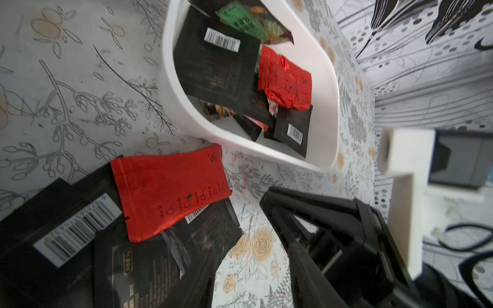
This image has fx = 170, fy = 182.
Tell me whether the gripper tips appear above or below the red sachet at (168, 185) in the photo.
The gripper tips appear below the red sachet at (168, 185) in the photo.

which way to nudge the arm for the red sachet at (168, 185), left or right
My answer: left.

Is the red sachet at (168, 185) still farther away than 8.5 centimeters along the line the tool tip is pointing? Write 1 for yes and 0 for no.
0

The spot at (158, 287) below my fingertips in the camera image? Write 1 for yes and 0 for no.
1.

